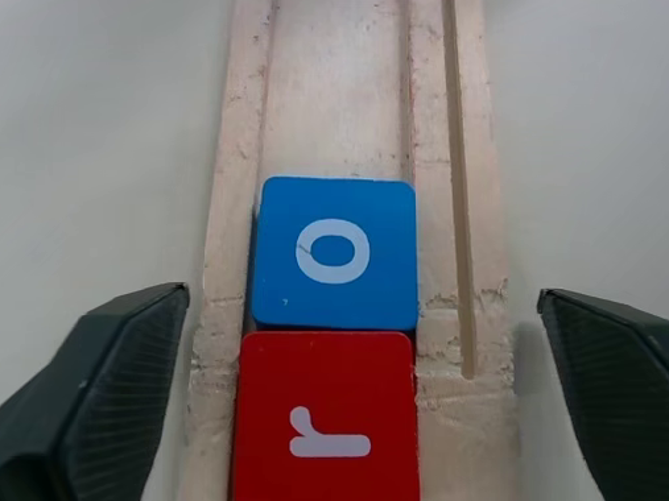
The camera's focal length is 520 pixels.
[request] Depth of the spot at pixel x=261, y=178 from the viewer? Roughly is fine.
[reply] approximately 12 cm
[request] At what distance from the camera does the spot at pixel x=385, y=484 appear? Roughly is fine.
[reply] approximately 8 cm
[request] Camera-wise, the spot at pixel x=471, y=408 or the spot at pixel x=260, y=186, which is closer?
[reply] the spot at pixel x=471, y=408
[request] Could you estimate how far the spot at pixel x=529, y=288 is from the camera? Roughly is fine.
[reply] approximately 11 cm
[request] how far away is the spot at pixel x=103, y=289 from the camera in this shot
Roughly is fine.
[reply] approximately 11 cm
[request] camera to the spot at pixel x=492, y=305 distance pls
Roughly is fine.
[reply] approximately 10 cm
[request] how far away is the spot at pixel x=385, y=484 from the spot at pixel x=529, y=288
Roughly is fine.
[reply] approximately 6 cm
